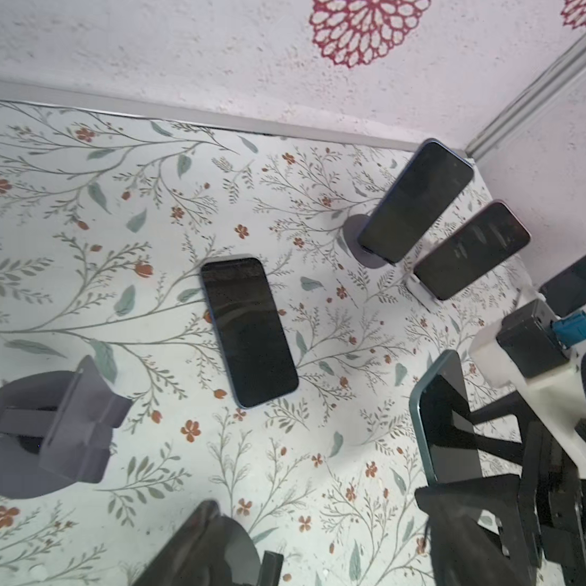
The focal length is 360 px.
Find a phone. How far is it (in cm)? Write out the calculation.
Pixel: (239, 294)
Edge pixels: (229, 259), (269, 399)
Size in pixels = √((269 - 229)² + (399 - 259)²) = 146 px
Real size ≈ 14.5 cm
Distance = focal length · real size / size in pixels = 360 · 14.5 / 146 = 35.8 cm
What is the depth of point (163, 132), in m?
0.41
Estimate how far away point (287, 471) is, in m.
0.35
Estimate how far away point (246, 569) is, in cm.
27.8
